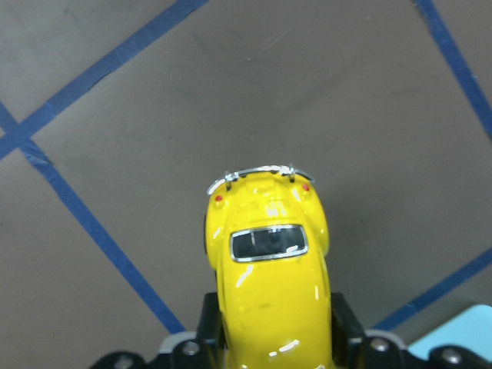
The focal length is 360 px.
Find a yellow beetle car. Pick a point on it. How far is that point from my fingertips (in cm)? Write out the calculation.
Where the fingertips would meet: at (273, 313), depth ~ 16.0 cm
Yellow beetle car: at (267, 227), depth ~ 12.7 cm
Forward = object depth - fingertip depth = 12.7 - 16.0 = -3.3 cm
Right of the fingertips ~ -0.5 cm
Down from the fingertips ~ -4.2 cm
Distance = sqrt(forward**2 + right**2 + down**2) = sqrt((-3.3)**2 + (-0.5)**2 + (-4.2)**2) = 5.4 cm
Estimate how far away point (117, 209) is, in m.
0.222
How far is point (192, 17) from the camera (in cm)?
20.5
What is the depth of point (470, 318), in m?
0.231
